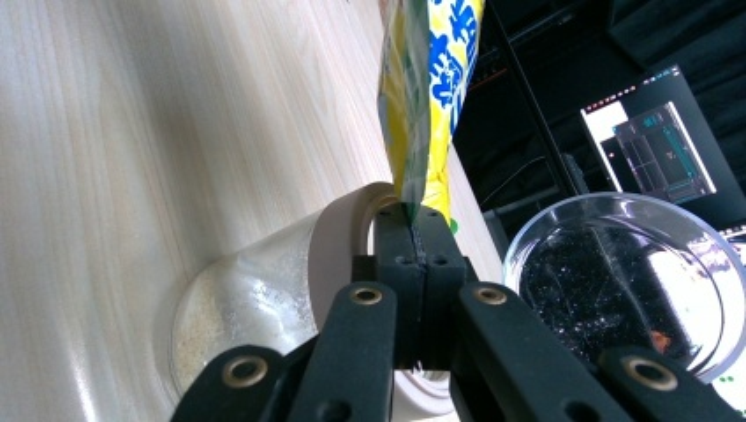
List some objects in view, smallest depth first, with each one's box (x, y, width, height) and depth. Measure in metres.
- clear round container: [169, 183, 285, 237], 0.126 m
- clear round container: [503, 193, 243, 190], 0.163 m
- computer monitor: [581, 65, 165, 165], 1.567 m

